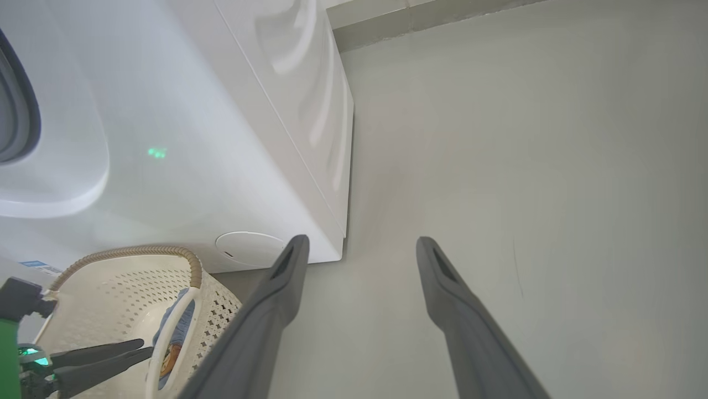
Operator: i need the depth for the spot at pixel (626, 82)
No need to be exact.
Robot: Depth: 46 cm.
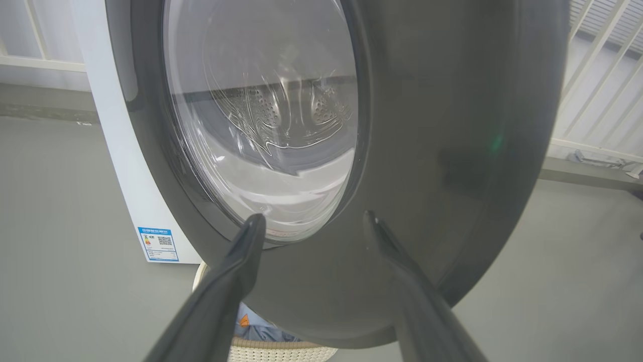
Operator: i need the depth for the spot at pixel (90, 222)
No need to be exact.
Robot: Depth: 65 cm.
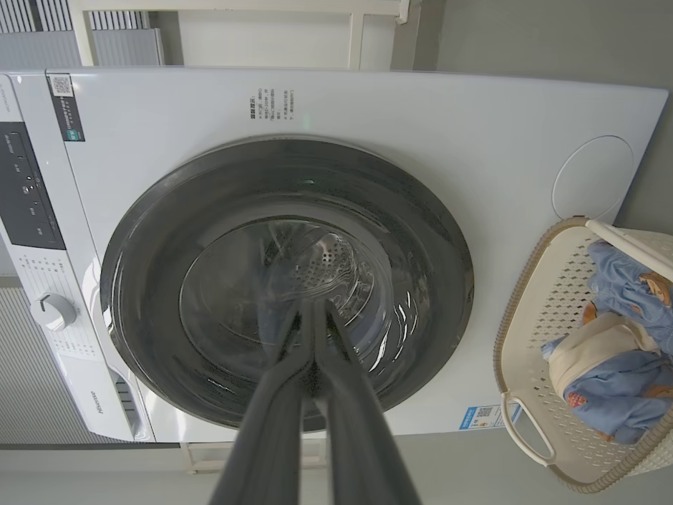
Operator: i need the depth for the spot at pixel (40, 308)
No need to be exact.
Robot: Depth: 42 cm.
